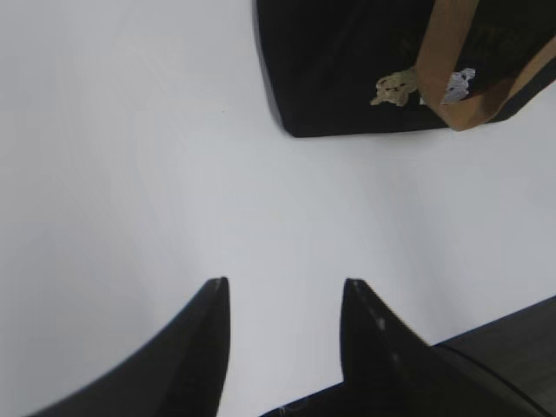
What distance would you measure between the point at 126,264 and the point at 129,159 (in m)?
0.078

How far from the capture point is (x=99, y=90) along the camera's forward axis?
328mm

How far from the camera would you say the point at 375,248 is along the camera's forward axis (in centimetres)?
33.3

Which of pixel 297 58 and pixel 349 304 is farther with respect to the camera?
pixel 297 58

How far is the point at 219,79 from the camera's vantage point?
352mm

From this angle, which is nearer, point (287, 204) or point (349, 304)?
point (349, 304)

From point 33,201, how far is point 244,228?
0.144 meters

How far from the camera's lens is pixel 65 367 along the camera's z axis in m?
0.264

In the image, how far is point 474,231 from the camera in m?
0.356

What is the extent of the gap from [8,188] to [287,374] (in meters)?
0.227

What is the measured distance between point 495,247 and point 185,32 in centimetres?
31.5

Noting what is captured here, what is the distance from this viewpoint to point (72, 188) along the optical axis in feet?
0.981

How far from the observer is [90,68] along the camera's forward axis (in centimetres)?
33.3

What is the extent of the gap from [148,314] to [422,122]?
0.858 feet

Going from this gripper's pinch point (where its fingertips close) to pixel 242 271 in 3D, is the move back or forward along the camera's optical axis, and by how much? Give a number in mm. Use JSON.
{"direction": "forward", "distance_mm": 185}

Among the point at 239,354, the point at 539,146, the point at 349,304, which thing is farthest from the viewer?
the point at 539,146

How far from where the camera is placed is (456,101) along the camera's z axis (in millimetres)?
340

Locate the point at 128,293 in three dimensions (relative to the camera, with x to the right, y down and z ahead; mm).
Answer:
(-101, 64, 285)

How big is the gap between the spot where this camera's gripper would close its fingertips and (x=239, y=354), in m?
0.186

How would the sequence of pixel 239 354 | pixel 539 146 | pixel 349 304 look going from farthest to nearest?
pixel 539 146, pixel 239 354, pixel 349 304

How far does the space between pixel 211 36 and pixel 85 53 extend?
0.101 m

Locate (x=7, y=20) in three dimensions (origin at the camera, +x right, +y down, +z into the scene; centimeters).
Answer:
(-21.2, -13.7, 33.3)

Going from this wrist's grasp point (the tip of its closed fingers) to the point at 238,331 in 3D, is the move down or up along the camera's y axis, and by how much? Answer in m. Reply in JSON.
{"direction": "down", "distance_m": 0.060}

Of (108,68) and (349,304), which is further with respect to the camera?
(108,68)

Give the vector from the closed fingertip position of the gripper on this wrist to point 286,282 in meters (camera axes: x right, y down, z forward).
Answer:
(0.002, 0.030, 0.188)

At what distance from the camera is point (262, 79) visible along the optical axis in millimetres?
361

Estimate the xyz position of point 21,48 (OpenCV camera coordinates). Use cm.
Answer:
(-19.7, -11.3, 32.8)
